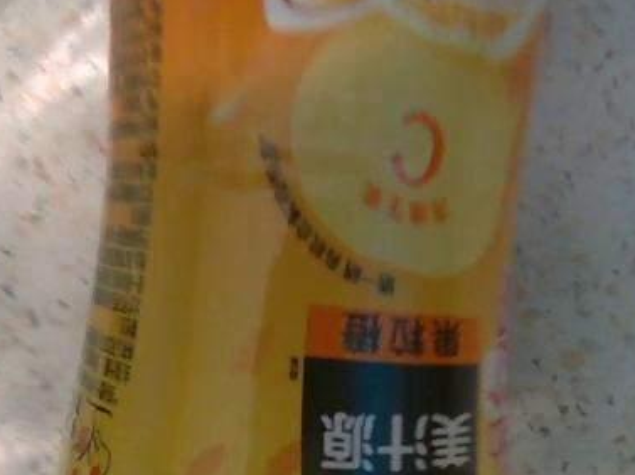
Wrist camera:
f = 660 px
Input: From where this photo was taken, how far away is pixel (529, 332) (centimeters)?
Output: 11.8 cm
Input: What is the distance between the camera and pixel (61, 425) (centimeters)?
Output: 13.6 cm
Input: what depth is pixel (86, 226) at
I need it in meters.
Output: 0.138 m
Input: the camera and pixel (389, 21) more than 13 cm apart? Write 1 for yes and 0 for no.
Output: 0
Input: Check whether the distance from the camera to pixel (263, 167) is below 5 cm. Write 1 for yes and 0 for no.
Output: 0
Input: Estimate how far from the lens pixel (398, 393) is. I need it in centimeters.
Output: 6.9 cm
